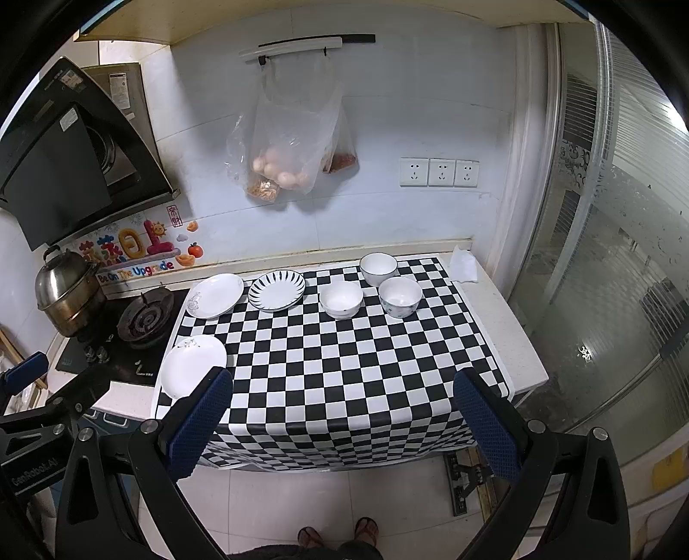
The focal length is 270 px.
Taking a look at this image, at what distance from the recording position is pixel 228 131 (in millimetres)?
554

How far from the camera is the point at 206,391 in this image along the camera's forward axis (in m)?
0.090

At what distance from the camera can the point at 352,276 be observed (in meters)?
0.807

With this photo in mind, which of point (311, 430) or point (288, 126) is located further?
point (288, 126)

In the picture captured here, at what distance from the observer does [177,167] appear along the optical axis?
59.5 cm

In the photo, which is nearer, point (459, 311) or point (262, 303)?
point (459, 311)

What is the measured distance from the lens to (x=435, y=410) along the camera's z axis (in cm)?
47.4

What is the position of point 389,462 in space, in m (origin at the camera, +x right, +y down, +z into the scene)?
(0.140, 0.521, 0.695)

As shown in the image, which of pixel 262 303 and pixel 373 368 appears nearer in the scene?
pixel 373 368

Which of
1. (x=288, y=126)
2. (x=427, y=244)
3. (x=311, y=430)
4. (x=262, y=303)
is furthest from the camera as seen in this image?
(x=427, y=244)

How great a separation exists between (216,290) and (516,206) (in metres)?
0.957

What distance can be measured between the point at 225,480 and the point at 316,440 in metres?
0.890

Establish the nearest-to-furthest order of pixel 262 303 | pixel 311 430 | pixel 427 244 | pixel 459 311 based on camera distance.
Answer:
pixel 311 430, pixel 459 311, pixel 262 303, pixel 427 244

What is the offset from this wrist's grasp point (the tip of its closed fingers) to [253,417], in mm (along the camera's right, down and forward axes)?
(-189, 221, 359)

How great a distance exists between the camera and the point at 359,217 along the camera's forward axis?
780 millimetres

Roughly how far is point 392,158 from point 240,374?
0.677m

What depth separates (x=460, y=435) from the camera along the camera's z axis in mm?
583

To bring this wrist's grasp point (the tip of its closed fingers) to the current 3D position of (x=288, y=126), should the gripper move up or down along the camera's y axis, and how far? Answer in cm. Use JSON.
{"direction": "up", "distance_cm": 42.6}

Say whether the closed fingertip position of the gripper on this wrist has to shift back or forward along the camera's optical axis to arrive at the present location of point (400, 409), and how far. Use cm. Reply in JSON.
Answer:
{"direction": "forward", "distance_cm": 35.8}

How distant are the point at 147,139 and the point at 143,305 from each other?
0.541 meters

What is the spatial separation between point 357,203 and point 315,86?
1.188ft

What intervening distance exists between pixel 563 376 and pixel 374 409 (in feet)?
1.858

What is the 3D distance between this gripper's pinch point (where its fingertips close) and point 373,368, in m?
0.457

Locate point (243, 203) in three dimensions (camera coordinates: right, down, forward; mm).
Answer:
(-295, -263, 710)

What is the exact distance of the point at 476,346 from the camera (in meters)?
0.579

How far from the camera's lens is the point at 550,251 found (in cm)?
57.1

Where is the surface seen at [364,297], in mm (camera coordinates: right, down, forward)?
(57, 11, 733)
